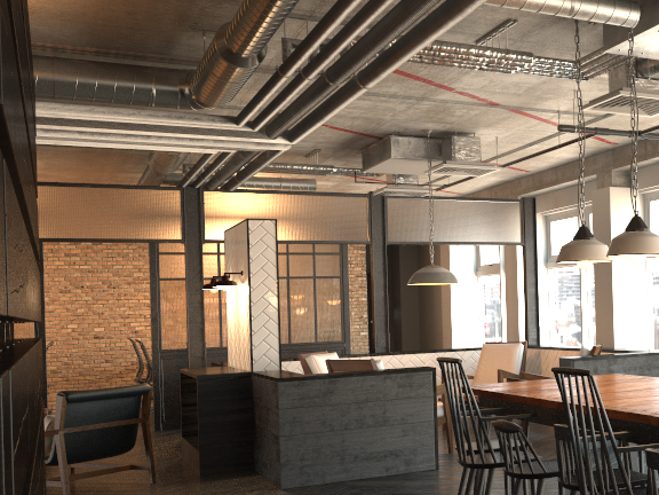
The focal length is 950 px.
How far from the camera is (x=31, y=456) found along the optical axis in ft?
13.3

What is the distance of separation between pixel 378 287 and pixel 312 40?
6.96m

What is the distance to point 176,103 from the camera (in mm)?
7607

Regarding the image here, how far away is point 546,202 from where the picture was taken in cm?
1335

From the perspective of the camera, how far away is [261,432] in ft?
27.8

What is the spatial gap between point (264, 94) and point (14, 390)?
4866 millimetres

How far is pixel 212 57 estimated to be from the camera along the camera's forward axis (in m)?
6.52

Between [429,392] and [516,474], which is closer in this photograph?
[516,474]

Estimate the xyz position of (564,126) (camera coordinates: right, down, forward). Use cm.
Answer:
(182, -102, 791)

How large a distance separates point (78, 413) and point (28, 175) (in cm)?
443

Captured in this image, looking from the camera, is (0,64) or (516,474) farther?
(516,474)

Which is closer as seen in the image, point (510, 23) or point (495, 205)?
point (510, 23)

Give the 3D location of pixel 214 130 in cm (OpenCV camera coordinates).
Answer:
(-80, -90, 837)

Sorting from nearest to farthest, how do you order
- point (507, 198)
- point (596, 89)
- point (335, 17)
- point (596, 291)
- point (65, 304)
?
point (335, 17), point (596, 89), point (596, 291), point (507, 198), point (65, 304)

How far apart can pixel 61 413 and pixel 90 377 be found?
8261mm

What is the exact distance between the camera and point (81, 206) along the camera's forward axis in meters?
11.7

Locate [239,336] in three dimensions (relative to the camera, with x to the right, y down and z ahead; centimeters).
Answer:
(-73, 80, 947)

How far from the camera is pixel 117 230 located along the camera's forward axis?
11.8 metres

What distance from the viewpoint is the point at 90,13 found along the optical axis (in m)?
6.70

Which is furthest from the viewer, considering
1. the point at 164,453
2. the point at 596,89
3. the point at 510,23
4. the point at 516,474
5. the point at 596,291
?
the point at 596,291

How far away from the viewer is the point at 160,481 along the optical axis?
866 cm

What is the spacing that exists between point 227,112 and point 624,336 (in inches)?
187

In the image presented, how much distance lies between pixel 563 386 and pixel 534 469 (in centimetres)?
104
